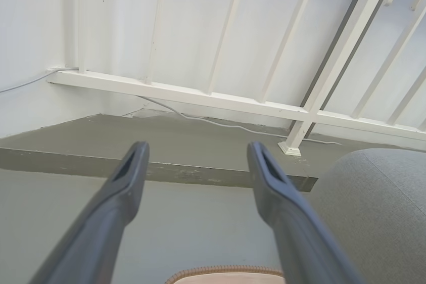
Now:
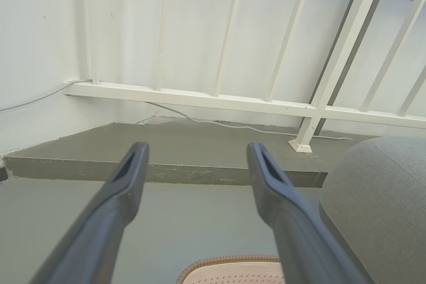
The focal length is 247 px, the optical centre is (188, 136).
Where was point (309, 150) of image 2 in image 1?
[297, 153]
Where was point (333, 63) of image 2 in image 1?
[330, 68]
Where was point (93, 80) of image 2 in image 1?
[80, 69]
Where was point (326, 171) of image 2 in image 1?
[316, 176]
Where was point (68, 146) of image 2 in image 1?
[50, 137]
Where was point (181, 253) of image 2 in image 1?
[164, 256]
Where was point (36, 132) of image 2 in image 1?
[15, 120]
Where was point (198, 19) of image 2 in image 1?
[195, 11]
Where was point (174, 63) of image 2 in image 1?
[166, 56]
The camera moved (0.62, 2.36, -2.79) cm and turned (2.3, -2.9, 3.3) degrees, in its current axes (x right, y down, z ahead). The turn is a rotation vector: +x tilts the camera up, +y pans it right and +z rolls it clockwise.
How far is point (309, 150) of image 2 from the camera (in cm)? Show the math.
Match in image 1: (297, 153)
Lens distortion: small
With the camera's turn undone = (297, 153) rotated by (-2.3, 2.9, -3.3) degrees = (314, 157)
Disparity in y = 157 - 150 = 7 px, too small to triangulate
Depth by eye ≈ 94.0 cm
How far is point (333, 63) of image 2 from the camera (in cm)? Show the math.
Match in image 1: (330, 68)
Lens distortion: small
With the camera's turn undone = (330, 68) rotated by (-2.3, 2.9, -3.3) degrees = (341, 68)
Disparity in x = 341 - 333 = 8 px, too small to triangulate
Depth by eye ≈ 80.0 cm
